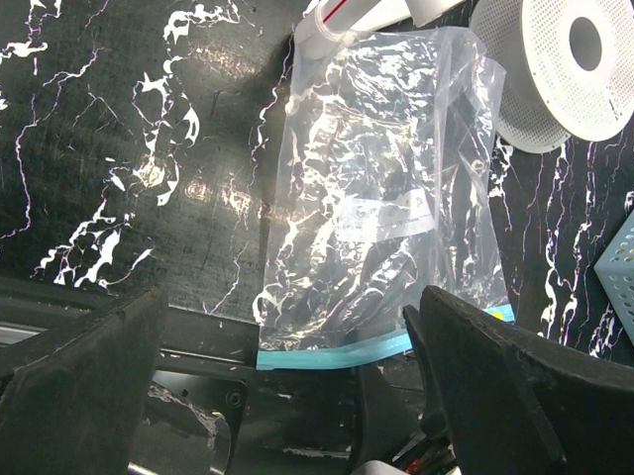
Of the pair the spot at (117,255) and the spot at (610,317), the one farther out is the spot at (610,317).
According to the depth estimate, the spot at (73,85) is 284 mm from the camera.
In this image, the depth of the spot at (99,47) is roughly 292 mm.
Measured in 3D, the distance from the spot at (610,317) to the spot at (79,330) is 652 mm.
